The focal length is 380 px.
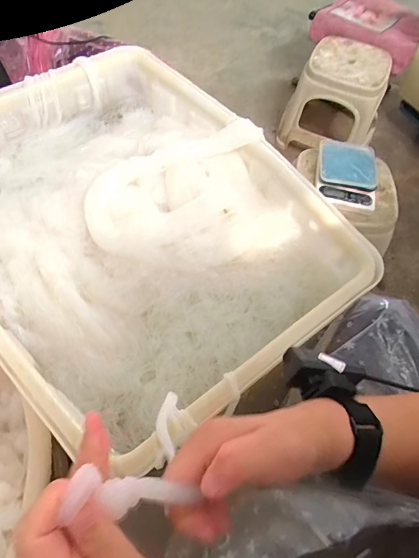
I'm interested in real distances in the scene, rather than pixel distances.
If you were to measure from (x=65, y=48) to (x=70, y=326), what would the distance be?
0.63 meters

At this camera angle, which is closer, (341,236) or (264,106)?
(341,236)

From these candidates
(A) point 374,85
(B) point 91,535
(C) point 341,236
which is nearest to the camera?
(B) point 91,535

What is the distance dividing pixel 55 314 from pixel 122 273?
0.387 feet

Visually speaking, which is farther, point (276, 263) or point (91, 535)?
point (276, 263)

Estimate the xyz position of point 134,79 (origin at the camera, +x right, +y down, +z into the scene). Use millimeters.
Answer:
(-159, -423, 810)

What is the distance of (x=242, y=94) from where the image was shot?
143.5 centimetres

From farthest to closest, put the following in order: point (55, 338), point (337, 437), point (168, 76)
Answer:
point (168, 76), point (55, 338), point (337, 437)

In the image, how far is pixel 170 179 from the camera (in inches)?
26.36

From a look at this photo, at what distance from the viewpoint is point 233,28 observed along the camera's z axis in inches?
66.34

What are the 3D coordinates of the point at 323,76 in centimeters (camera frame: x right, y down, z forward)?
(32.3, -57.2, 108.2)

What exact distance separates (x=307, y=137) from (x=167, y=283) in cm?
83.3

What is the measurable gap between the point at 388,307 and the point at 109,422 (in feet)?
1.32

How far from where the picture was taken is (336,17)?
48.61 inches

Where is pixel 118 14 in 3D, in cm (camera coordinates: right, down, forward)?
(-38.7, -112.4, 162.8)

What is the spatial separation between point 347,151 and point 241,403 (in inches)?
24.14

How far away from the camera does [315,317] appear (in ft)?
1.73

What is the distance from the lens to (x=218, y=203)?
2.179 feet

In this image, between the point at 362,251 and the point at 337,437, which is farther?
the point at 362,251

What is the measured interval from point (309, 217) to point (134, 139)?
0.37 meters

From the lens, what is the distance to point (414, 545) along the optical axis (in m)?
0.25

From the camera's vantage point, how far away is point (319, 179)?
2.869 feet

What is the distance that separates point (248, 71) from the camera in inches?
59.91
